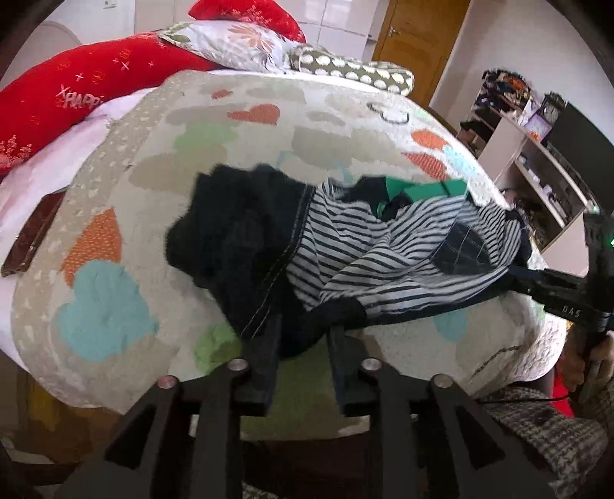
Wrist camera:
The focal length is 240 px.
The bed at [114, 214] sits 18.2cm from the camera.
Measured from the camera, the surface at [112, 274] is 14.8cm away.
Of the surface at [297, 128] and the pants at [345, 245], the one sitting further away is the surface at [297, 128].
Measured in 3D, the distance from the bed at [114, 214] to the pants at [345, 245] is 22.8cm.
